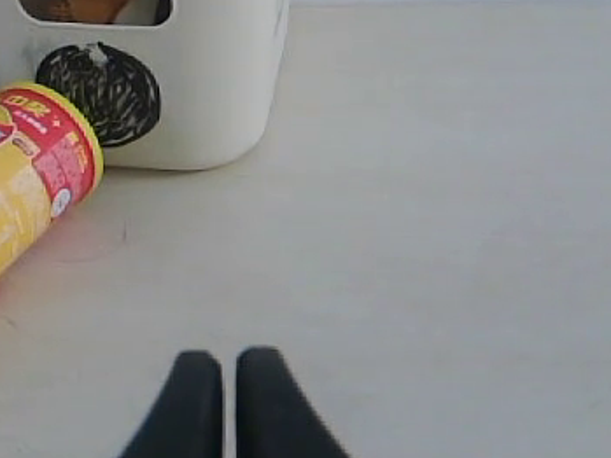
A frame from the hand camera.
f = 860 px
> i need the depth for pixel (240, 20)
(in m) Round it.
0.43 m.
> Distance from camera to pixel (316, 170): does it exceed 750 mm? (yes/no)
No.
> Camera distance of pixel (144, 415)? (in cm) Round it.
35 cm.
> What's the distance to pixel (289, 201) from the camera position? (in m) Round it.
0.47 m.
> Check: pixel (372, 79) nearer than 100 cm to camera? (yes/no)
Yes.
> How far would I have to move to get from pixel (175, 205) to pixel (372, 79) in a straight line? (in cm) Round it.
19 cm.
